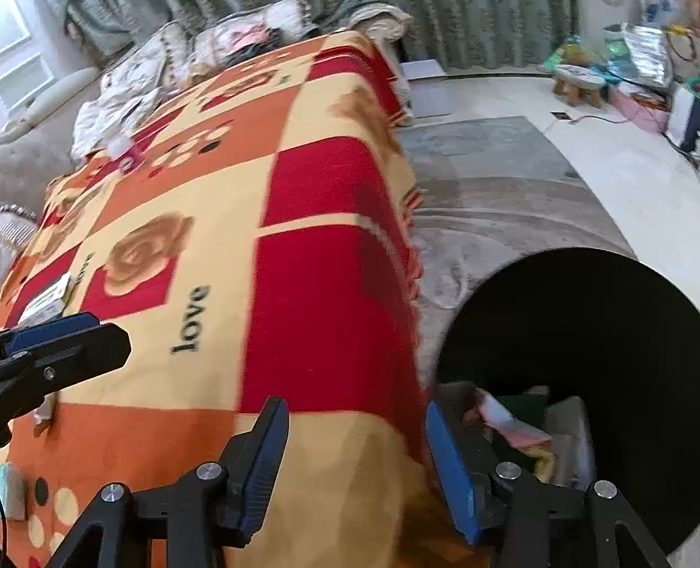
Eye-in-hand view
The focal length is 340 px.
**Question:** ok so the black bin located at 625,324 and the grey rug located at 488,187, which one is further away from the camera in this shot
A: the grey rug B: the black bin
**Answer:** A

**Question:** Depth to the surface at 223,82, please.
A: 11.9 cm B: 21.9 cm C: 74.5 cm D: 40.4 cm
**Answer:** C

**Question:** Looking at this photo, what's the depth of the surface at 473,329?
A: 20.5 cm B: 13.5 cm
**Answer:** A

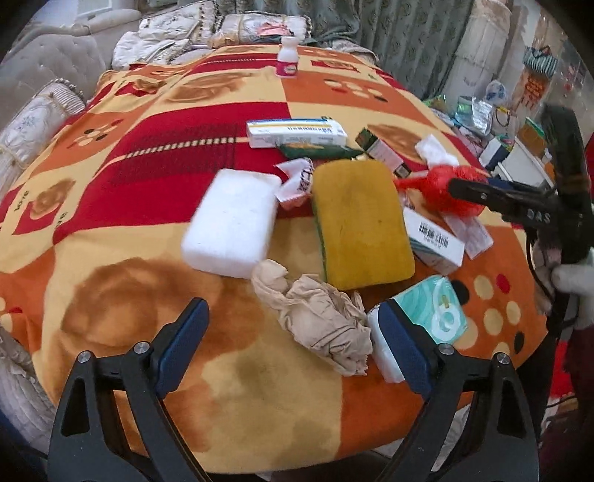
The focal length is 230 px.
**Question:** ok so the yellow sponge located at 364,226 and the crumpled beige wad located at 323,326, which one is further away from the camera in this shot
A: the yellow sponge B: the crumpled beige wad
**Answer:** A

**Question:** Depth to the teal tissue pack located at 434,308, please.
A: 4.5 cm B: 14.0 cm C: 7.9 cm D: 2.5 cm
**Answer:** B

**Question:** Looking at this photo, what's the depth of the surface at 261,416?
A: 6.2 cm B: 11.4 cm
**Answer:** B

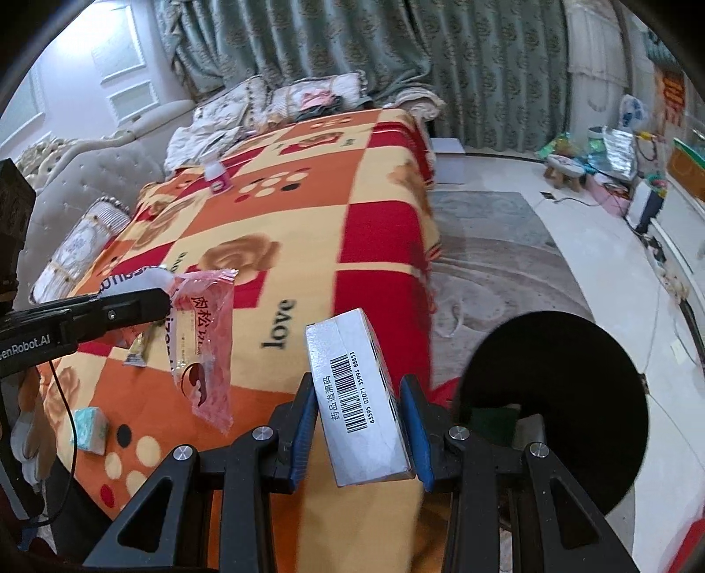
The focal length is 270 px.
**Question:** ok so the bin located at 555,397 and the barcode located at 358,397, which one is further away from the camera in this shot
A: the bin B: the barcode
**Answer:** A

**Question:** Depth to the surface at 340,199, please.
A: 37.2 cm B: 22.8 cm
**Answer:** A

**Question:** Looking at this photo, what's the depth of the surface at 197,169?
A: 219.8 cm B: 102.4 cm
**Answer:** B

